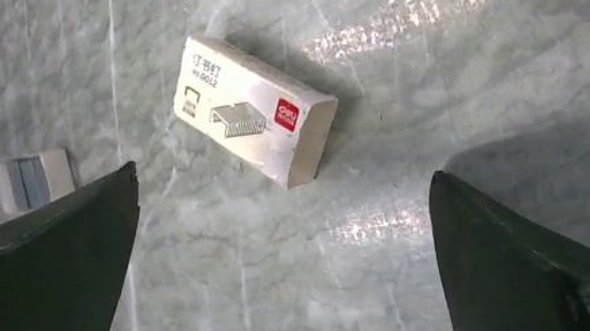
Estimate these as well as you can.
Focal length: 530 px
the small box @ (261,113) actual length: 5.6cm
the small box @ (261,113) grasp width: 3.1cm
